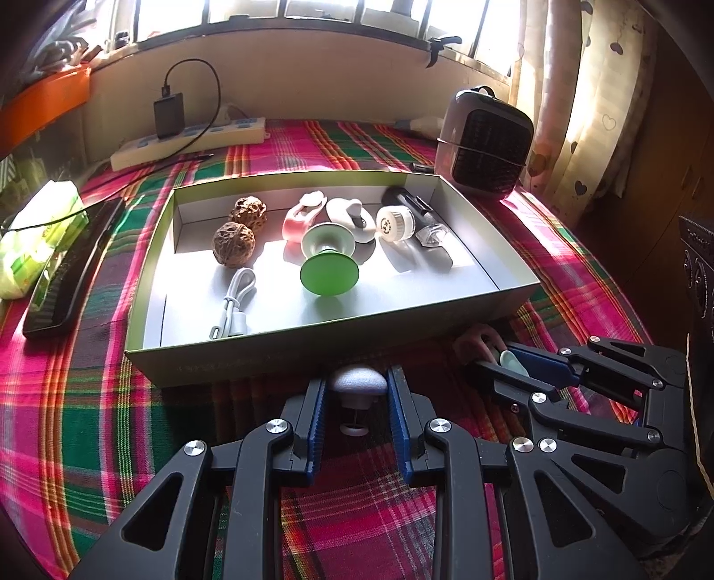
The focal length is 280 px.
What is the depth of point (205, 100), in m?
0.334
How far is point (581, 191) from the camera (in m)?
0.609
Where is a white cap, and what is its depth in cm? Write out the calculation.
Pixel: (395, 220)
Edge pixels: (392, 205), (398, 241)
Size in the image = √((398 − 392)² + (241 − 205)²) = 36 px
Physical size ≈ 2.7 cm
Distance from the camera = focal length × physical size / size in the image = 280 × 2.7 / 36 = 21.0 cm
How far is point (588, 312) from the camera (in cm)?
21.2
